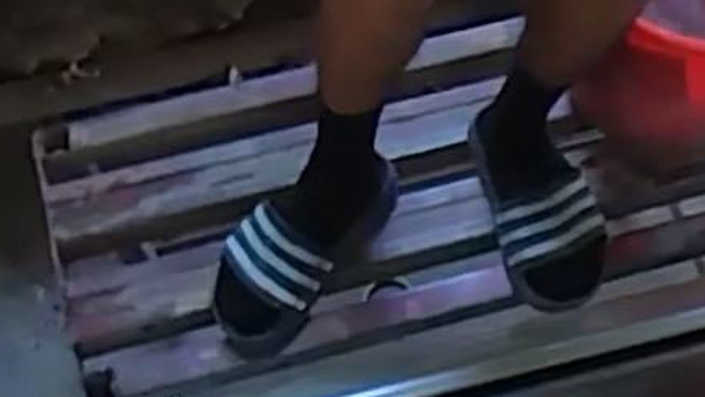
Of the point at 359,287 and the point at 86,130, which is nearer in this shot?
the point at 359,287

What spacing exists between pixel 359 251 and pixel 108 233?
0.293m

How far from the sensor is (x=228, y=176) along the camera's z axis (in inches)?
47.79

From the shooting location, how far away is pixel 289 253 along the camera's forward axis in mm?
1111

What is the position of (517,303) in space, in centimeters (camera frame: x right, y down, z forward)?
(17.5, 11.2, 112.4)

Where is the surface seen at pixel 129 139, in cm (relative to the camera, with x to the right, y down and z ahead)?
(-26.6, -7.1, 128.7)

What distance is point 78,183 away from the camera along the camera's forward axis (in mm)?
1226

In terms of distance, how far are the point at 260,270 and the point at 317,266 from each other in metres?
0.061

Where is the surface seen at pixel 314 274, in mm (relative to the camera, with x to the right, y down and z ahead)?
(-39, 79, 1111)

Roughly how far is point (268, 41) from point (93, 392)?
95.0 cm

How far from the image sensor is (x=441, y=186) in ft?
3.850

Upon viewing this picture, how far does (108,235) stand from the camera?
1.205 metres

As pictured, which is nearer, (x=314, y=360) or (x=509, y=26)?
(x=314, y=360)

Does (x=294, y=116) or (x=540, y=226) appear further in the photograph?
(x=294, y=116)

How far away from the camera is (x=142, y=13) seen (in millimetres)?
1924

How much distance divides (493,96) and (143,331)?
0.480 metres

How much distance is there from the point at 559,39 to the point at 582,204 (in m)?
0.249

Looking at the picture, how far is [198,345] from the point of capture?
3.659 ft

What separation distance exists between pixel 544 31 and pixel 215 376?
481 mm

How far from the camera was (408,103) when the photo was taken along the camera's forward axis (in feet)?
4.008

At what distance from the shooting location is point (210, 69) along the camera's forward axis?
1.936 m
